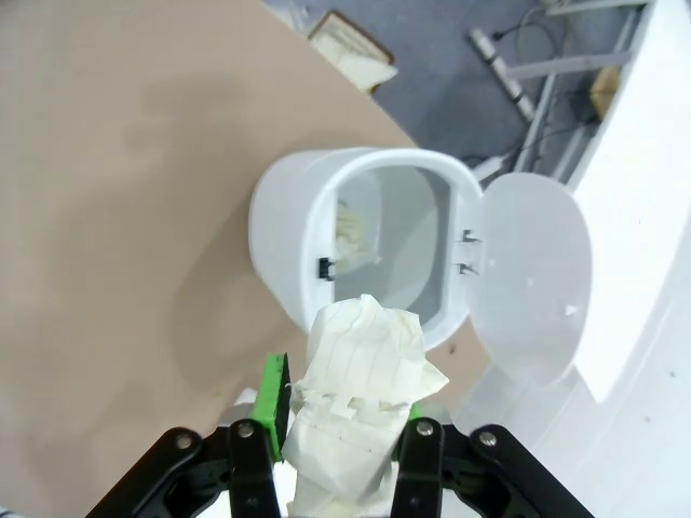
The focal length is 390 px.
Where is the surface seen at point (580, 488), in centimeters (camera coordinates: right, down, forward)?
(80.4, 74.9, 102.3)

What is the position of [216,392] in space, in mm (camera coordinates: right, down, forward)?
(-123, 116, 347)

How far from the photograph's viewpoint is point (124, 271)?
28.4 centimetres

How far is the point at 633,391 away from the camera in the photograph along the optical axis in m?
1.046

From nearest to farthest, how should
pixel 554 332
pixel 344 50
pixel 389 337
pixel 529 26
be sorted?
pixel 389 337 < pixel 554 332 < pixel 344 50 < pixel 529 26

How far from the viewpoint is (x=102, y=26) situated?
0.725ft

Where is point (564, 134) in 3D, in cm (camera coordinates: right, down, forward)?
(116.2, -72.2, 177.8)

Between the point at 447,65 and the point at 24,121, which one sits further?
the point at 447,65

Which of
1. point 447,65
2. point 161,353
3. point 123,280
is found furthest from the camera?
point 447,65

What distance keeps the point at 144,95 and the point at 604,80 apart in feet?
7.572

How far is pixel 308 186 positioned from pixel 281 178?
6.2 centimetres

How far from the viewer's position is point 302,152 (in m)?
0.299

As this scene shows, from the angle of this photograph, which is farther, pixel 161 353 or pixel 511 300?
pixel 161 353

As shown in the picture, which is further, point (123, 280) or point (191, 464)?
point (123, 280)

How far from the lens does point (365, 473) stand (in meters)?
0.100

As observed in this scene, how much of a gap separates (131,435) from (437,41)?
157.7cm

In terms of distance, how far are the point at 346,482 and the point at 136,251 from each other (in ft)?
0.858

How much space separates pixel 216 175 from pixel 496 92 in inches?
63.20

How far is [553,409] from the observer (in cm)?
125.3

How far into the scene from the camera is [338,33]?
3.285 ft

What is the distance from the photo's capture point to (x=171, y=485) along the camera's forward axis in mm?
79

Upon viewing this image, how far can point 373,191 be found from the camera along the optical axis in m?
0.326

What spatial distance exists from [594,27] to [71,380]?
280.1 cm
